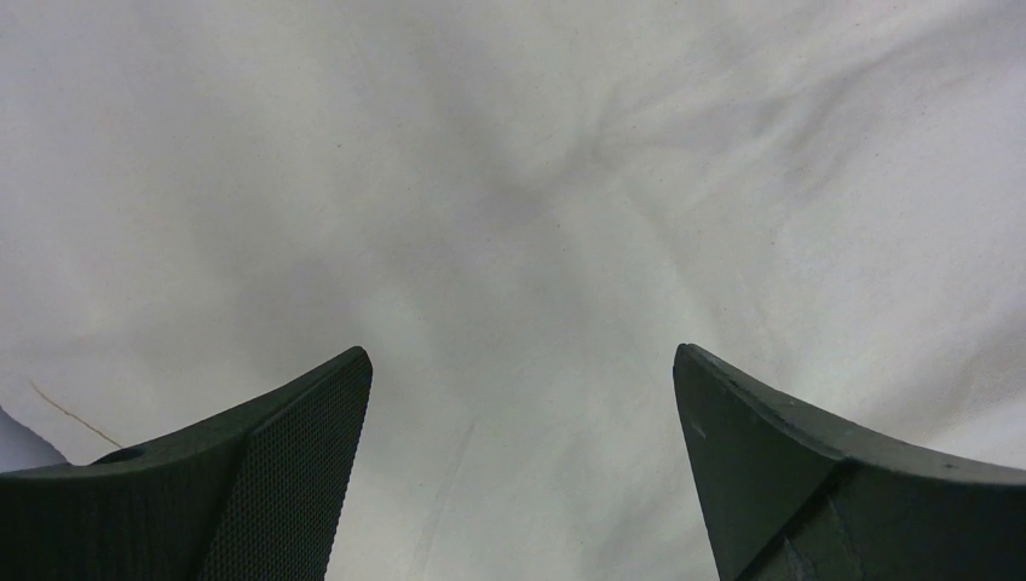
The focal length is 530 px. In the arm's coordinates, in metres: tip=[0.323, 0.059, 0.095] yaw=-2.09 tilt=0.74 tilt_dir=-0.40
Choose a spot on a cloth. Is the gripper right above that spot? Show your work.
Cloth: at (514, 193)
Going straight down, the gripper lands at: (534, 306)
Offset right in the picture ~ -0.009 m
Offset up in the picture ~ 0.049 m
Picture right, in the arm's axes = (cos(yaw), sin(yaw)) = (cos(-2.09), sin(-2.09)) = (-0.496, -0.868)
Picture up, in the arm's axes = (-sin(yaw), cos(yaw)) = (0.868, -0.496)
Move = offset right * picture right + offset up * picture up = -0.009 * (-0.496, -0.868) + 0.049 * (0.868, -0.496) = (0.047, -0.016) m
Target = tip + move = (0.323, 0.059) + (0.047, -0.016) = (0.370, 0.043) m
Distance to move = sqrt(0.047**2 + (-0.016)**2) = 0.050 m
Lined up (within 0.02 m)? 0.050 >= 0.02, so no
